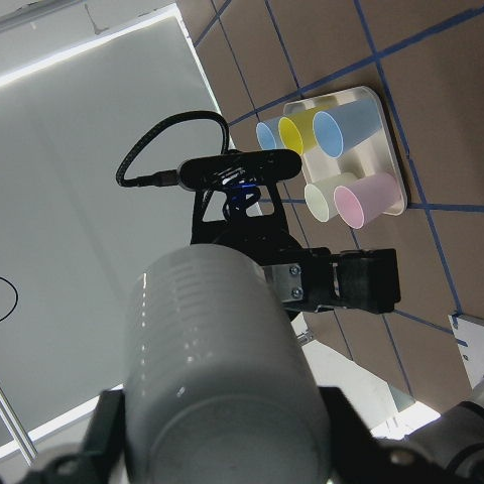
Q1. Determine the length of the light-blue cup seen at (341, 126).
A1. 3.9 inches

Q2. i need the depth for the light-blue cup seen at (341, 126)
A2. 27.4 inches

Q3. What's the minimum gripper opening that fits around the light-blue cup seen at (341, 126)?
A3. 2.6 inches

